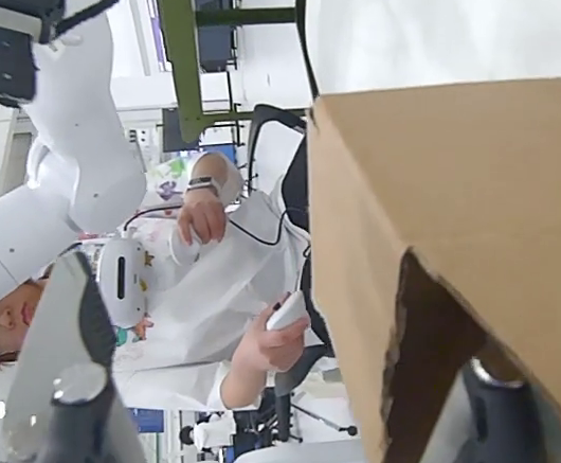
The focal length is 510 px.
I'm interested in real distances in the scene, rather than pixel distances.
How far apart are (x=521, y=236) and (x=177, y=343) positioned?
0.931 m

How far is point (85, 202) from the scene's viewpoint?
51.5 centimetres

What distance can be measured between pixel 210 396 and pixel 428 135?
928 mm

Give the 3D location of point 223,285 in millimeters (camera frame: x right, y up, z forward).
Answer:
(-112, -98, 967)

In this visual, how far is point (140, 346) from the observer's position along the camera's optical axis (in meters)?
0.977

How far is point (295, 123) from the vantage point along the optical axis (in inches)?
38.13

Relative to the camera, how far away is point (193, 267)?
0.981m

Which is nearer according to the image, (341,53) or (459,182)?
(459,182)

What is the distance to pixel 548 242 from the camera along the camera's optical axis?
8.4 centimetres

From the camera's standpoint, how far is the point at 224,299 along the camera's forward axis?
3.149 feet

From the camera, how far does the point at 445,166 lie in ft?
0.359

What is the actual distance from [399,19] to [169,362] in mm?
841

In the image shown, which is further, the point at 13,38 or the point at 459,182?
the point at 13,38

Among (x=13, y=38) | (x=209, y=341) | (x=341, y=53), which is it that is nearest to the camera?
(x=13, y=38)

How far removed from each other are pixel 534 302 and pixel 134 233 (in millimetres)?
982

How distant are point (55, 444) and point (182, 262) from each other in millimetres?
908

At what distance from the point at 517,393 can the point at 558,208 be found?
0.121ft

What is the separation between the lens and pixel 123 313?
0.937 metres

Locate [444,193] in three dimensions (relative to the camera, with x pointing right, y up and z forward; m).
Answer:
(0.033, 0.008, 0.102)

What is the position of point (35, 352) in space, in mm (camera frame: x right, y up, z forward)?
(-49, -24, 102)

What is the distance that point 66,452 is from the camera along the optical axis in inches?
3.10

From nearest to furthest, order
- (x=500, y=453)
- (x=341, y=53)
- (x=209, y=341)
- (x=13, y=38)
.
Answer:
(x=500, y=453) < (x=13, y=38) < (x=341, y=53) < (x=209, y=341)
